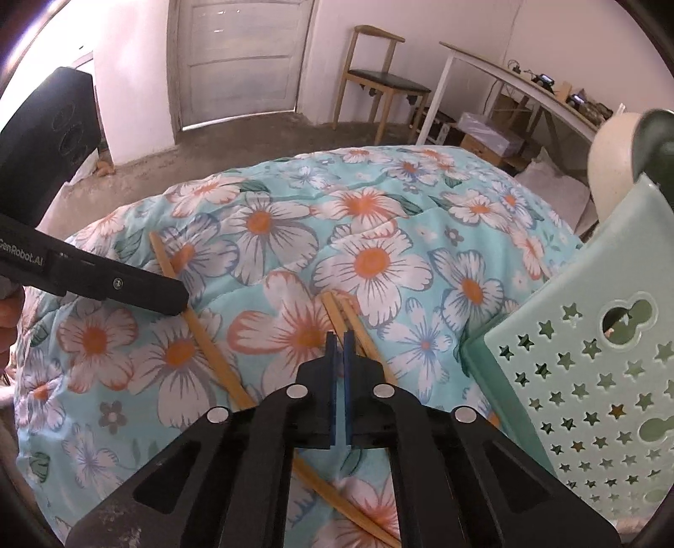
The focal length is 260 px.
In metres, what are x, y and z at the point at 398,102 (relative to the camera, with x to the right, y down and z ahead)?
(0.361, -1.186, 1.448)

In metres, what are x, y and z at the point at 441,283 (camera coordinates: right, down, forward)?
(0.052, 0.004, 0.134)

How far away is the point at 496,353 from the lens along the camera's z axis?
10.7cm

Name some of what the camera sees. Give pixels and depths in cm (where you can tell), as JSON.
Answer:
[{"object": "cloth-covered table", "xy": [274, 181]}, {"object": "mint green basket", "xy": [590, 380]}, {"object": "white shelf table", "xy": [506, 72]}, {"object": "wooden chair", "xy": [379, 80], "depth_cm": 98.5}, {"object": "single chopstick", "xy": [207, 342], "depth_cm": 10.2}]

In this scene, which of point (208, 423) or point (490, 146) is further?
point (490, 146)

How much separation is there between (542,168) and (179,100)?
197.3cm

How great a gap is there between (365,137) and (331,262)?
1.449m

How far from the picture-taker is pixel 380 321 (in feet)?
0.389

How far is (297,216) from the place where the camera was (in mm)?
146

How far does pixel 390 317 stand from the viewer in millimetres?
120

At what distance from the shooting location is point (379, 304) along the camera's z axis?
4.81 inches

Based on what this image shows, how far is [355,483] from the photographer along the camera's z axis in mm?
80

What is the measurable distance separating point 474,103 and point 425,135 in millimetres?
1116

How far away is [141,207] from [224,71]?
4.955 ft

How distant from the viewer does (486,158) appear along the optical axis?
39.65 inches

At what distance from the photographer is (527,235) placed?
0.179 m

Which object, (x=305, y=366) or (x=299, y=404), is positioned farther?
(x=305, y=366)

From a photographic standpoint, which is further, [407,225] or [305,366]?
[407,225]
